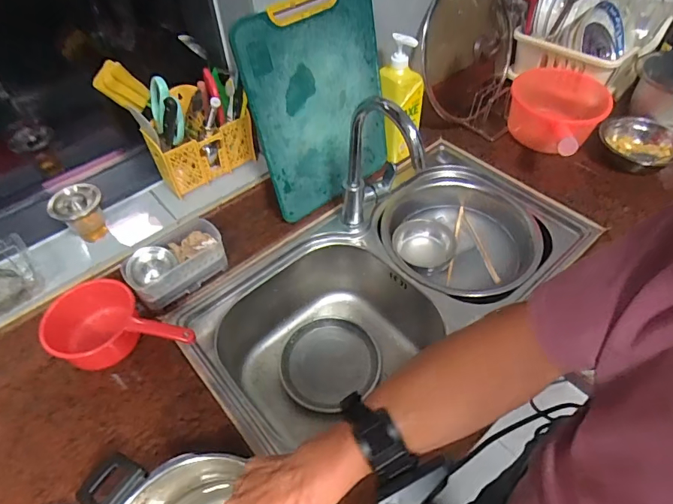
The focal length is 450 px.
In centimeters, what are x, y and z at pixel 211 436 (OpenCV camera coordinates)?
(-18.0, 26.3, 65.0)

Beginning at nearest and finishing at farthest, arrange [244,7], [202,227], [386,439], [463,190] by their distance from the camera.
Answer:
[386,439], [244,7], [202,227], [463,190]

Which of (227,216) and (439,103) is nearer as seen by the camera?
(227,216)

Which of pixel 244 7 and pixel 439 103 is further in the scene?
pixel 439 103

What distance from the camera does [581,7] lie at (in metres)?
1.07

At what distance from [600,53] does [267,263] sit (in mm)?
978

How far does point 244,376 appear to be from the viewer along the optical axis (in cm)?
92.7

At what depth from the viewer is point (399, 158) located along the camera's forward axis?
101.5 centimetres

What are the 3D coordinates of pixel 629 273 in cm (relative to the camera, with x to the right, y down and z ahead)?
(19.5, 1.3, 30.1)

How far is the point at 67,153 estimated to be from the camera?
95.8cm

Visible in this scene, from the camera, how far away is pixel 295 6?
70.6 cm

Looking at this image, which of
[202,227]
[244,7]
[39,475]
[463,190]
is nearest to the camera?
[39,475]

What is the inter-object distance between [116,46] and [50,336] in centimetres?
58.5

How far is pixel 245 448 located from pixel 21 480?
31.0 cm

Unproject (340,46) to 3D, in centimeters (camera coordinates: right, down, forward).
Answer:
(0.7, -37.3, 79.1)

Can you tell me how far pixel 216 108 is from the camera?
2.447 ft

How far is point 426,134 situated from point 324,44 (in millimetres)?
399

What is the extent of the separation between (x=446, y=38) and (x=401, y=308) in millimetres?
660

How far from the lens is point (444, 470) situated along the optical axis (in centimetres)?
39.3

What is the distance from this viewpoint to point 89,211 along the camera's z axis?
0.73 meters

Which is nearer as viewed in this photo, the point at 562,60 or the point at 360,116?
the point at 360,116

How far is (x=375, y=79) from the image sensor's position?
2.920ft

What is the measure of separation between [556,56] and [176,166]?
2.994 ft
